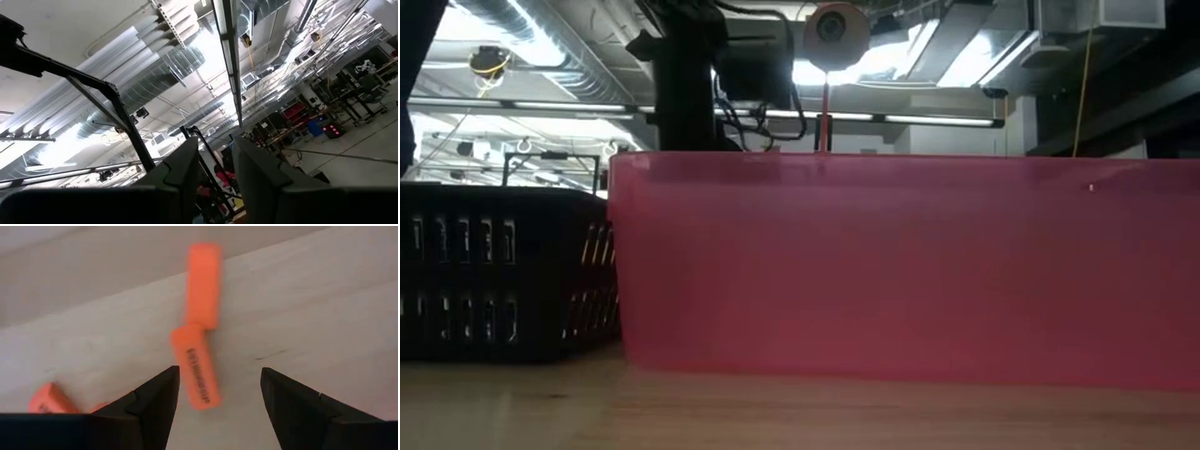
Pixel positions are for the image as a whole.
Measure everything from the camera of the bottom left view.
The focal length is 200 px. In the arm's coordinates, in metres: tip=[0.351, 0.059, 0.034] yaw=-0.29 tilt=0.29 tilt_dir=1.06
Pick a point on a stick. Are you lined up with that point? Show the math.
Stick: at (197, 374)
Spot straight below the gripper: (213, 366)
Error right in the picture ~ -0.011 m
Error up in the picture ~ -0.005 m
Picture right, in the arm's axes = (cos(yaw), sin(yaw)) = (cos(-0.29), sin(-0.29)) = (0.958, -0.286)
Picture up, in the arm's axes = (-sin(yaw), cos(yaw)) = (0.286, 0.958)
Move = error right * picture right + error up * picture up = -0.011 * (0.958, -0.286) + (-0.005) * (0.286, 0.958) = (-0.012, -0.002) m
Goal = tip + move = (0.351, 0.059) + (-0.012, -0.002) = (0.339, 0.057) m
Length of the move = sqrt((-0.012)**2 + (-0.002)**2) = 0.012 m
Lined up (within 0.02 m)? 0.012 < 0.02, so yes
